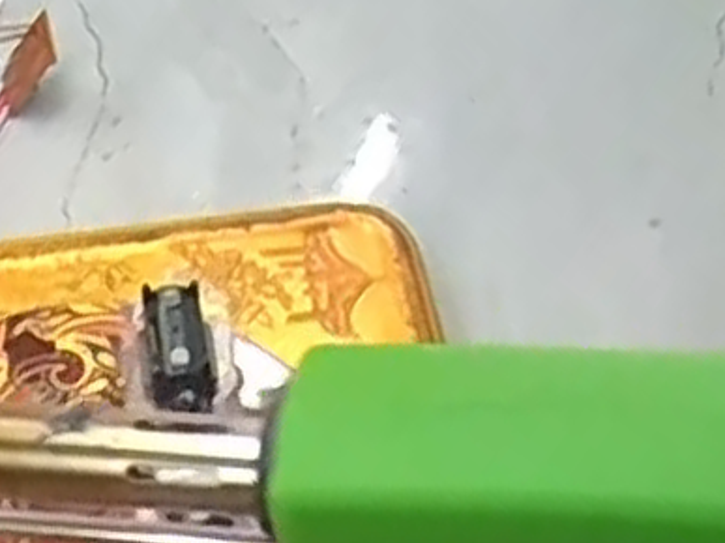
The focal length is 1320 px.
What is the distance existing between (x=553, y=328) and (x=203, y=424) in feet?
0.68

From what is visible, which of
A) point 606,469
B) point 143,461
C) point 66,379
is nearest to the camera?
point 606,469

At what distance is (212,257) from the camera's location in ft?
1.15

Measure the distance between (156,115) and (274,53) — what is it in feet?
0.14

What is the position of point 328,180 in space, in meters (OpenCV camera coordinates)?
(-0.010, -0.026, 0.381)

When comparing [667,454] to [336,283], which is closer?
[667,454]

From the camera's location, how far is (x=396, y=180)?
0.38m

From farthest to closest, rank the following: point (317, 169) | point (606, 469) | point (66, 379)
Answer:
point (317, 169)
point (66, 379)
point (606, 469)

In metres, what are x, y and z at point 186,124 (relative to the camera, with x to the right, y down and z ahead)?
(-0.052, -0.044, 0.387)

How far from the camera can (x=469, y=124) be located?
15.67 inches

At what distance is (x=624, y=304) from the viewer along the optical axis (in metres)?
0.37

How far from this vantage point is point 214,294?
13.42 inches

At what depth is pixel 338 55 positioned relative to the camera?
0.41 meters

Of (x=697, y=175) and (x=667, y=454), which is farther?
(x=697, y=175)

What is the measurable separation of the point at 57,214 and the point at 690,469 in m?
0.25

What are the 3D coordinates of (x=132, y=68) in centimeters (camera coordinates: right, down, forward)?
(-7.0, -6.2, 39.8)

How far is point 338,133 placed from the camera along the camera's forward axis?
391 millimetres

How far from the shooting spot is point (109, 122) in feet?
1.27

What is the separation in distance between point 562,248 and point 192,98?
0.388 feet

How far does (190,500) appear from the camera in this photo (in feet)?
0.56

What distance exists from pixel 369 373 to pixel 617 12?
0.954ft

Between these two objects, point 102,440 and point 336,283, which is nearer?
point 102,440

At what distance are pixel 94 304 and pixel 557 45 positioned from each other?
173 millimetres
